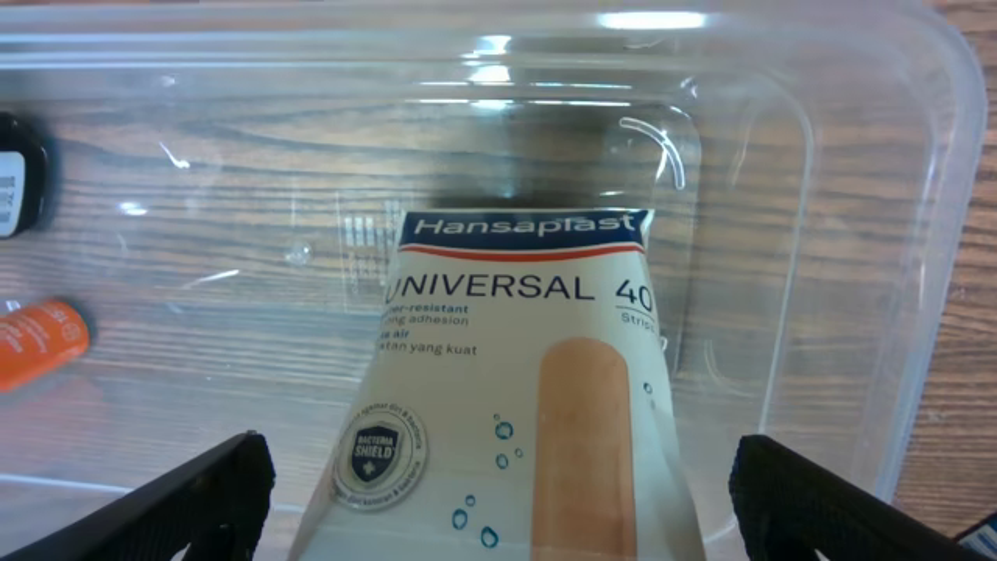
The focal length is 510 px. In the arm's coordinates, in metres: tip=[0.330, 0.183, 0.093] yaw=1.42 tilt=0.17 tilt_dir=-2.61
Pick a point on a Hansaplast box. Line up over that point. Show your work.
Hansaplast box: pixel (514, 359)
Where the gripper would land: (495, 450)
Error right in the picture ~ 0.002 m
Error up in the picture ~ 0.010 m
Picture right, in the arm's axes = (cos(yaw), sin(yaw)) = (cos(1.42), sin(1.42)) = (0.150, 0.989)
Picture up, in the arm's axes = (-sin(yaw), cos(yaw)) = (-0.989, 0.150)
Move = error right * picture right + error up * picture up = 0.002 * (0.150, 0.989) + 0.010 * (-0.989, 0.150) = (-0.010, 0.003) m
New position = tip + move = (0.330, 0.183) + (-0.010, 0.003) = (0.320, 0.186) m
Length of the move = sqrt((-0.010)**2 + 0.003**2) = 0.010 m
Lined up before moving (within 0.02 m)? 0.010 < 0.02, so yes
